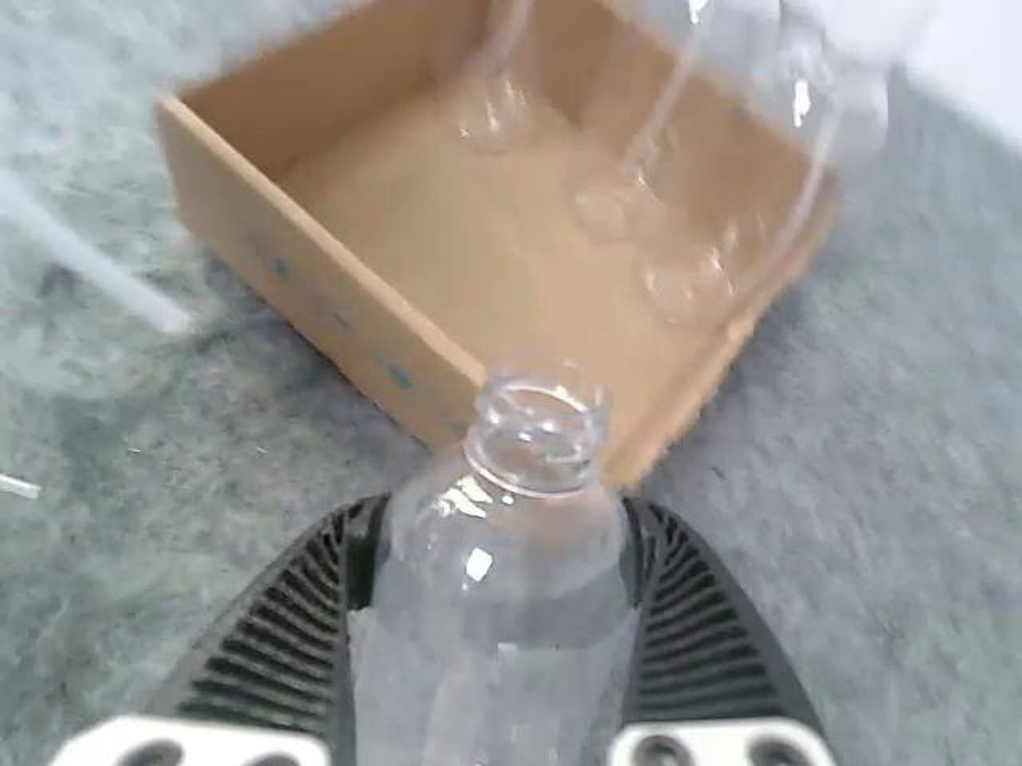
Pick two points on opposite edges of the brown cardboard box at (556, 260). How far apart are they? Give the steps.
Physical size ≈ 16.6 cm
Endpoints: (300, 39), (711, 393)
Size in pixels = sqrt((711 - 300)^2 + (393 - 39)^2) = 542 px
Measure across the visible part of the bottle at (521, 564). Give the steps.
Physical size ≈ 4.1 cm
Endpoints: (377, 564), (636, 564)
Size in pixels = 636 - 377 = 259 px
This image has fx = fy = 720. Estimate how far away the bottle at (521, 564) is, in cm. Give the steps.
Distance from the camera = focal length * physical size / size in pixels = 720 * 4.1 / 259 = 11.4 cm
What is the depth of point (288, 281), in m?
0.206
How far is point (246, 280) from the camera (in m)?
0.229
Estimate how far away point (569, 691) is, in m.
0.109
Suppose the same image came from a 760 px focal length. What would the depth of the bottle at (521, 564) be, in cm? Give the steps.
Distance from the camera = focal length * physical size / size in pixels = 760 * 4.1 / 259 = 12.0 cm
